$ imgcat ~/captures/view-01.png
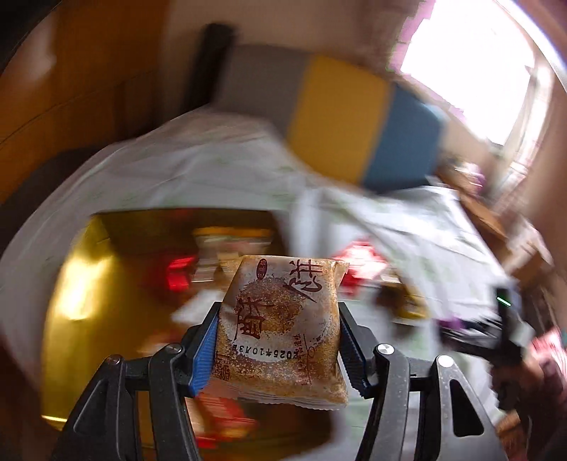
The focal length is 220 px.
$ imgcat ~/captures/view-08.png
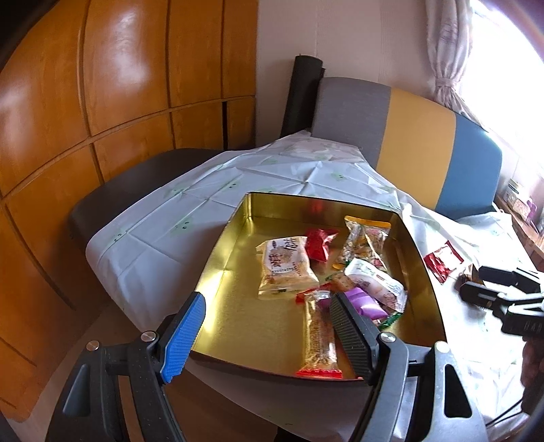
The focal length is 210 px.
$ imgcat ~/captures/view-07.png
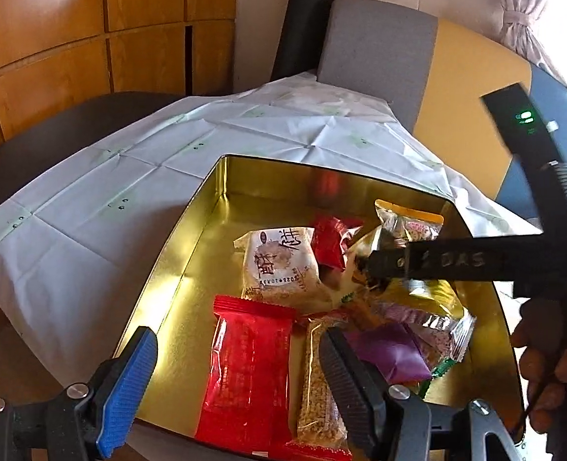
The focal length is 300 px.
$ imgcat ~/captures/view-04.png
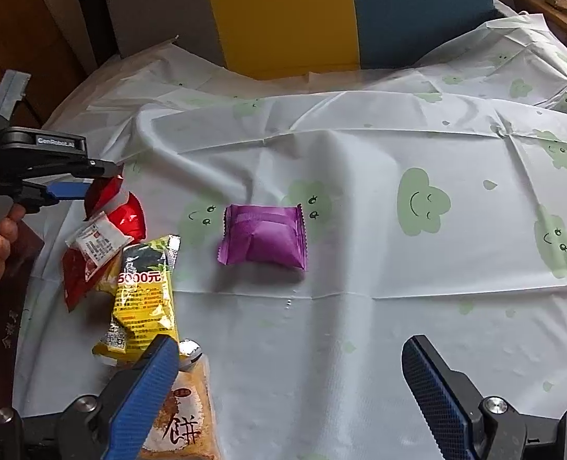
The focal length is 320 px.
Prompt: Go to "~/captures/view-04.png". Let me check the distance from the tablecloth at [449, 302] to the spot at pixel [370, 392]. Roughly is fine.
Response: about 8 cm

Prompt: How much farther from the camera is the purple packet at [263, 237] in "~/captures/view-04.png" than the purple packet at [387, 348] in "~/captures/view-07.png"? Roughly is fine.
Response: 5 cm

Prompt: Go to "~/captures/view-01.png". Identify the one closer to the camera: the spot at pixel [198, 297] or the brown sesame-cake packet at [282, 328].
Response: the brown sesame-cake packet at [282, 328]

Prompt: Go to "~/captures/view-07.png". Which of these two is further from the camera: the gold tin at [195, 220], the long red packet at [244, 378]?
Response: the gold tin

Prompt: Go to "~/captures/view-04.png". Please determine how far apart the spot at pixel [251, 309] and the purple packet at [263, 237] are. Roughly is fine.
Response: about 5 cm

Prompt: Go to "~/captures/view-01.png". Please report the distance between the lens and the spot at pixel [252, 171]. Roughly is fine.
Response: about 46 cm

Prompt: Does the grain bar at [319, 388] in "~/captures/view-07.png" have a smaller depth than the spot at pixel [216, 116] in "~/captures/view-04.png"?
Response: yes

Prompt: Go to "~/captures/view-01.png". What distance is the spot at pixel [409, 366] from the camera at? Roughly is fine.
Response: about 6 cm

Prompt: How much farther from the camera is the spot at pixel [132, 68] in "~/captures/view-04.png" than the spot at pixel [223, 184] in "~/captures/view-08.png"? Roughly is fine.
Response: 17 cm

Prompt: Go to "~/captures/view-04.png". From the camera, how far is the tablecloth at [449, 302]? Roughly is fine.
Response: about 19 cm

